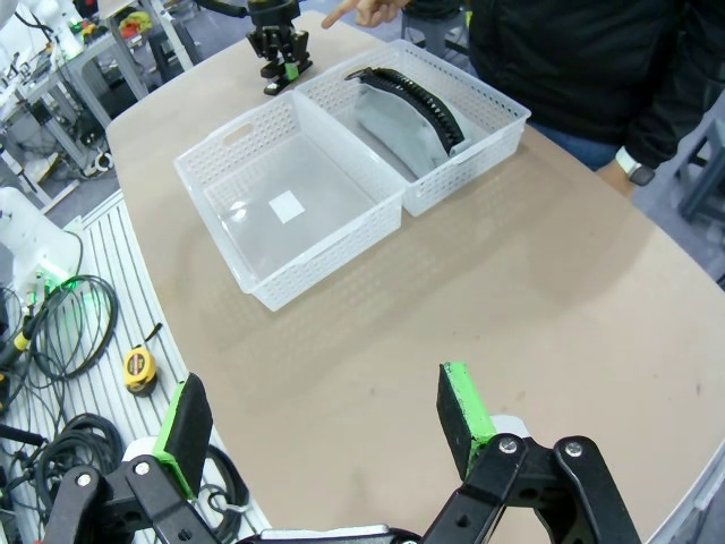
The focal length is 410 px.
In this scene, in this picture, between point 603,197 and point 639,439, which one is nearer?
point 639,439

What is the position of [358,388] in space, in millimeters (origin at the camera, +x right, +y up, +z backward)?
(2, -121, -469)

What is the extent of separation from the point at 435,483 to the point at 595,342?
0.22 m

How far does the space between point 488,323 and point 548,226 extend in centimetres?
15.7

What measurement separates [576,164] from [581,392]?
32.8cm

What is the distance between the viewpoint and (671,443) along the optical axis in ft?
0.98

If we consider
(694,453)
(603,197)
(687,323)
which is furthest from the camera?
(603,197)

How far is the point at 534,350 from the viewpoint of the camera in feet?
1.35

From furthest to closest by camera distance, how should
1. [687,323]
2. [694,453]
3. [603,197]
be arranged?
1. [603,197]
2. [687,323]
3. [694,453]

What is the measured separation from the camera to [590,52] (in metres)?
0.41

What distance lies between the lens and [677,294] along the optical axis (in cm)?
37.1

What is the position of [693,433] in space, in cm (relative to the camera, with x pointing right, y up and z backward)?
(33.6, -14.9, -29.2)

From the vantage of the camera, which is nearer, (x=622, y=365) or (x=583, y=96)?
(x=622, y=365)

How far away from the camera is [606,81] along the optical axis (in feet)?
1.45

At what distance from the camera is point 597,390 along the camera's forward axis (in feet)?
1.19

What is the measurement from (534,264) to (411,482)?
286 millimetres

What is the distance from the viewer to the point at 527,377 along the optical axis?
1.312 ft

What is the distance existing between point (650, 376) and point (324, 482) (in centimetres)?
36.6

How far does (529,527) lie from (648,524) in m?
0.12

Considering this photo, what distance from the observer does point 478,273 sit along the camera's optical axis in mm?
491

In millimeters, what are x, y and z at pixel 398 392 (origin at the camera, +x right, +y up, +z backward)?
(46, -120, -447)

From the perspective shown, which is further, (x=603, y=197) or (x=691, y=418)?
(x=603, y=197)

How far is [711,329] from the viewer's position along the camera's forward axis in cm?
33.4
